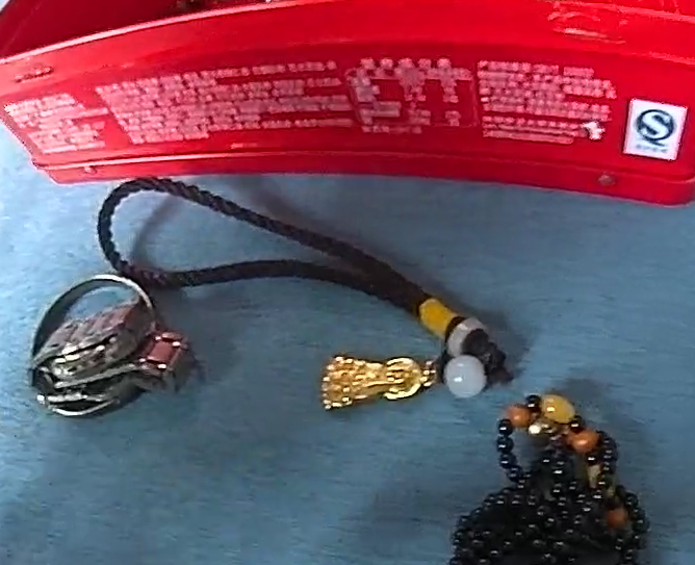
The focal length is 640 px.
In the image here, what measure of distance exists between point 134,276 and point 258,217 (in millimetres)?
44

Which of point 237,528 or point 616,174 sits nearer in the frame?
point 237,528

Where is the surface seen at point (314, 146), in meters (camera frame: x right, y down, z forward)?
(-0.009, -0.043, 0.197)

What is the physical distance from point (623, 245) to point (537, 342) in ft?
0.139

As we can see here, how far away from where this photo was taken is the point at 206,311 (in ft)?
0.616

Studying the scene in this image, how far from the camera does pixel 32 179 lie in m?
0.247

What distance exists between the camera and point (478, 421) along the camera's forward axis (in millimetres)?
152

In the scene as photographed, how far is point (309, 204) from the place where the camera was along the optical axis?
0.663 ft

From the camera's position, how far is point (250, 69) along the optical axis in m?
0.174

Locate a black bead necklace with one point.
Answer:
(552, 560)

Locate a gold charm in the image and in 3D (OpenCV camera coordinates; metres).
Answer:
(370, 378), at (0.006, 0.024, 0.160)

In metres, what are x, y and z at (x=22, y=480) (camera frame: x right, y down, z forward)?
(-0.098, 0.056, 0.167)

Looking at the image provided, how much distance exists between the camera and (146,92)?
188mm

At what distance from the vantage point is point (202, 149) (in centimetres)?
20.8

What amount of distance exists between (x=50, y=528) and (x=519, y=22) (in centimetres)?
18.2

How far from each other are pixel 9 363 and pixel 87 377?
0.153 feet

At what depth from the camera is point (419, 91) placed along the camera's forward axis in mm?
169

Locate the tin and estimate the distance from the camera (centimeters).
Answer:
(324, 112), 18.4 centimeters

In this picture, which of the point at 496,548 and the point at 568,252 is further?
the point at 568,252
